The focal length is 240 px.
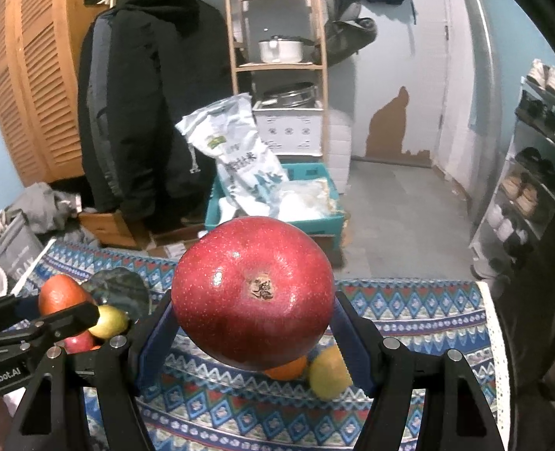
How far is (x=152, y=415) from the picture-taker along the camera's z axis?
0.216 metres

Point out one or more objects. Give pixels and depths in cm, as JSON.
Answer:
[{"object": "yellow-green fruit", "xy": [329, 372], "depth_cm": 25.4}, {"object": "big red apple", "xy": [252, 299], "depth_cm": 8.0}]

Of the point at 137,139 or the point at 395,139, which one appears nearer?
the point at 137,139

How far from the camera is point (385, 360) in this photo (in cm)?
6.6

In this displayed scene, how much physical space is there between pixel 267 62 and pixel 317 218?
547mm

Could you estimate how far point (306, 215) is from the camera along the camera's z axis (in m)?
0.599

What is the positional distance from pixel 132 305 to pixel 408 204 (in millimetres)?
1353

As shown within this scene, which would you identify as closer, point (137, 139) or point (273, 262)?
point (273, 262)

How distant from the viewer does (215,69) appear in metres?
0.641

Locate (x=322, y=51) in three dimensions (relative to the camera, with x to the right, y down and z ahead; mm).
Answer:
(151, -532, 586)

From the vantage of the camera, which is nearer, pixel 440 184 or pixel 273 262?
pixel 273 262

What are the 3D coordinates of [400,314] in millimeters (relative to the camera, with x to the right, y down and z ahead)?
(212, 148, 349)

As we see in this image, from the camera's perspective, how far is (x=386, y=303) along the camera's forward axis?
363 millimetres

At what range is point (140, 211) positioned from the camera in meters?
0.646

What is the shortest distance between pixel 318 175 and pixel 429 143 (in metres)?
1.305

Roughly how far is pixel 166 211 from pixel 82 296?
32.79 inches

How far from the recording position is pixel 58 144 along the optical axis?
24.21 inches

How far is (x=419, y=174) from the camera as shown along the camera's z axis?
1474mm
